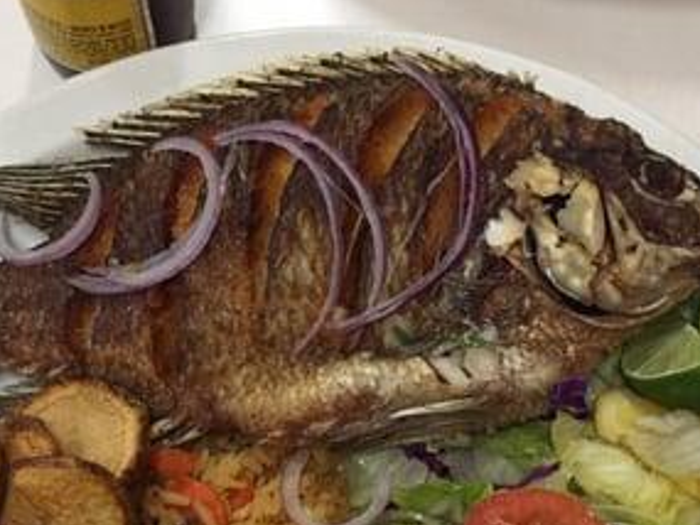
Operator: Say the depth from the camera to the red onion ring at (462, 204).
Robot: About 62.2 centimeters.
